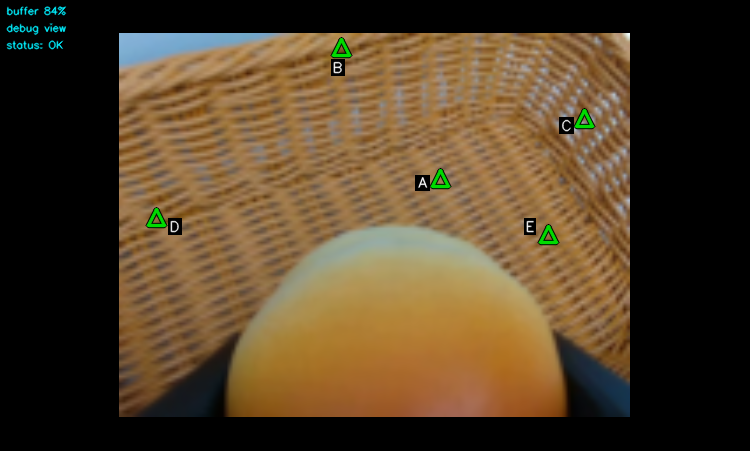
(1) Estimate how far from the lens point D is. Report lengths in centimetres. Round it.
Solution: 21 centimeters
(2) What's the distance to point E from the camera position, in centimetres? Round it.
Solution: 25 centimeters
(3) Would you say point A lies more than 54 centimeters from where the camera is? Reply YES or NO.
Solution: NO
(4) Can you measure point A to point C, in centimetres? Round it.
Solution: 8 centimeters
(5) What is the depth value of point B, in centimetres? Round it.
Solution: 20 centimeters
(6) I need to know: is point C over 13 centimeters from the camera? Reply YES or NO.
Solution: YES
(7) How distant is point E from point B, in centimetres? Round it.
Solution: 14 centimeters
